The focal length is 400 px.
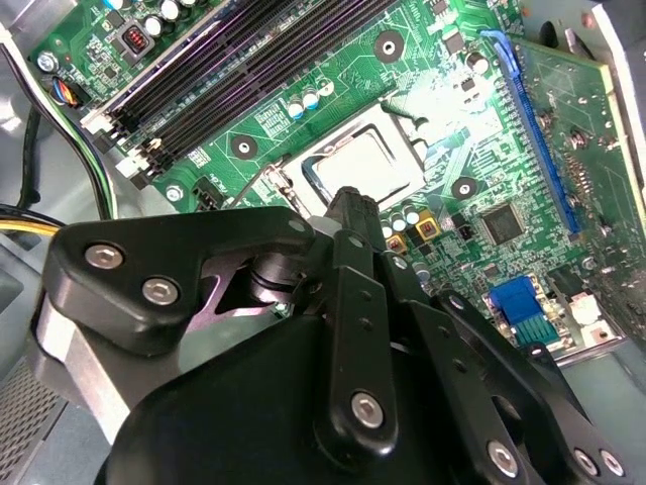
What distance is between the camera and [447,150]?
0.599 feet

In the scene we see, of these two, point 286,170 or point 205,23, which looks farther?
point 286,170

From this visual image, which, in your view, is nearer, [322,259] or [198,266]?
[198,266]

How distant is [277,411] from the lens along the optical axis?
0.210 feet

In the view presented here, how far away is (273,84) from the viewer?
16.3 cm

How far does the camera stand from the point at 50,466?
110 mm

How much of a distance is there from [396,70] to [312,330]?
124mm

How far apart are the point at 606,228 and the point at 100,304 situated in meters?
0.165

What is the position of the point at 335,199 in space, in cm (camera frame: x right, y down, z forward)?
(0.5, -1.6, 15.8)

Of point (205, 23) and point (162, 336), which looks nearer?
point (162, 336)

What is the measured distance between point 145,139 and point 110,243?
0.374ft

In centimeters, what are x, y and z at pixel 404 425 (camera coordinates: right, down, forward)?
(1.5, 3.4, 7.3)

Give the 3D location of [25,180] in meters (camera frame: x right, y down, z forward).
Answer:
(-0.151, -0.030, 0.201)

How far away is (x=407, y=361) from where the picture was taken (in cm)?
9.0

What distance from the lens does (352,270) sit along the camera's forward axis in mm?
101

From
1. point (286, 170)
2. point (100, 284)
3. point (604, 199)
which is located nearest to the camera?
point (100, 284)

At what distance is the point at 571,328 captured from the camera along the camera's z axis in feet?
0.678

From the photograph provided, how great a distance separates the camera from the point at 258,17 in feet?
0.492

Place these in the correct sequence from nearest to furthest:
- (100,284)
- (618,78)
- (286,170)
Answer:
(100,284) → (618,78) → (286,170)

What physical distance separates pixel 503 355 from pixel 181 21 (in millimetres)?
160

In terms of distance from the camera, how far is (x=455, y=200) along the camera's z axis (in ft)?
0.647

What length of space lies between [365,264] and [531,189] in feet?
0.407

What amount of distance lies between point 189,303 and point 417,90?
13.7 cm
